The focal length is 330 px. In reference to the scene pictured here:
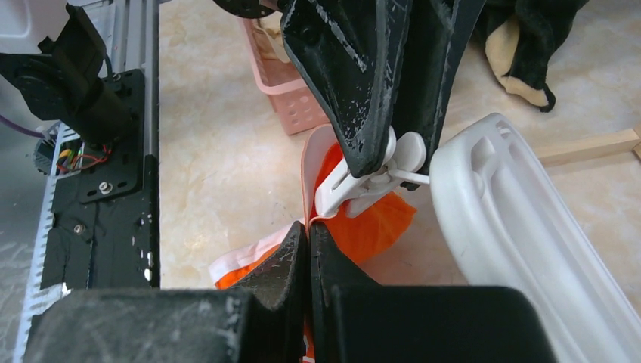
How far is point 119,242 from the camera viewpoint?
337 millimetres

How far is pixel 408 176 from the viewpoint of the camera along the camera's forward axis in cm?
11.8

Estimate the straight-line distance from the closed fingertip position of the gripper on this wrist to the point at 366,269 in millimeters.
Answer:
162

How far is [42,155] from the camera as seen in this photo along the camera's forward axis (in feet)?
1.331

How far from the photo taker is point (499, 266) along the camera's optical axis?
3.54 inches

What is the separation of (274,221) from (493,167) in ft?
0.817

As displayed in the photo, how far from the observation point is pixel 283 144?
1.217 ft

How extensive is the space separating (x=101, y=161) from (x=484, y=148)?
410mm

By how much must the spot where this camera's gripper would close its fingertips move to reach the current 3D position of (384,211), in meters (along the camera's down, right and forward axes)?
(-0.005, 0.039, 0.033)

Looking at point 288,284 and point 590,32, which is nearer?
point 288,284

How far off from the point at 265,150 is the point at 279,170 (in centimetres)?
3.2

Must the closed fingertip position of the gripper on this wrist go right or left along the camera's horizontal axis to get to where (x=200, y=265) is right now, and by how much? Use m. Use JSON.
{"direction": "left", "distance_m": 0.113}

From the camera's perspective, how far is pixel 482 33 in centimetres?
35.9

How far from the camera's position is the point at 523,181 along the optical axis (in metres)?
0.111

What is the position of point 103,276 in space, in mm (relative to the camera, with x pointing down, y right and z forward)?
(92, -216, 321)

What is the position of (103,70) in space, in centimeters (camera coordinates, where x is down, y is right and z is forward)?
(-16.0, -30.8, 45.9)

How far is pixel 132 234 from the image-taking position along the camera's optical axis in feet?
1.114

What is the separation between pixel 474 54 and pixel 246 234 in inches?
13.40

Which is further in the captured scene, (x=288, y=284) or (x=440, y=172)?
(x=440, y=172)

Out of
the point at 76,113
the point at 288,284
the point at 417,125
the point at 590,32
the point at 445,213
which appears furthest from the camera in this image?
the point at 590,32

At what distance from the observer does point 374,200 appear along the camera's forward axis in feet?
0.450

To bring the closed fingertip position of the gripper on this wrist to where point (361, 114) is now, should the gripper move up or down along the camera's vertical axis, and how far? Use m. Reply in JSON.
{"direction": "up", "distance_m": 0.044}

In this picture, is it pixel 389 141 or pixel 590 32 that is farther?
pixel 590 32

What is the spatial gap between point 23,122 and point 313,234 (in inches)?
20.29

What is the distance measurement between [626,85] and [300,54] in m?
0.399

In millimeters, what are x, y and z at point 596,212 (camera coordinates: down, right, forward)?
(26, 247, 290)

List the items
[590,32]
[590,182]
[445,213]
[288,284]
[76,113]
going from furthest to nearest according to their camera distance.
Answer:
1. [590,32]
2. [76,113]
3. [590,182]
4. [445,213]
5. [288,284]
